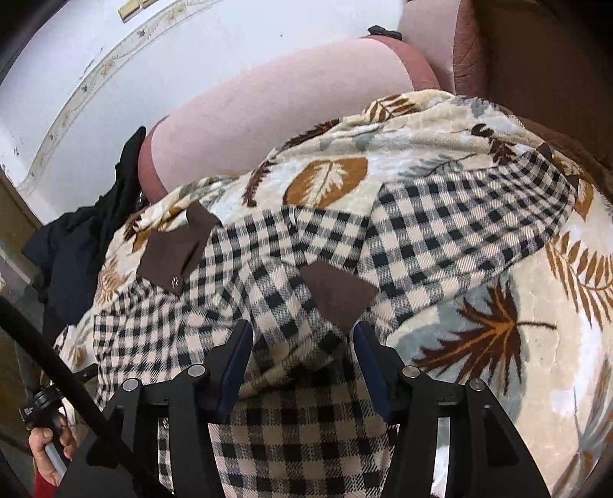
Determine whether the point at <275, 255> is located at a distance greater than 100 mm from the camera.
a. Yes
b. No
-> a. Yes
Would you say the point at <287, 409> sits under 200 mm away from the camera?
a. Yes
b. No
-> a. Yes
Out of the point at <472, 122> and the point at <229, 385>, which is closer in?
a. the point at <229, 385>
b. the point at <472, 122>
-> a. the point at <229, 385>
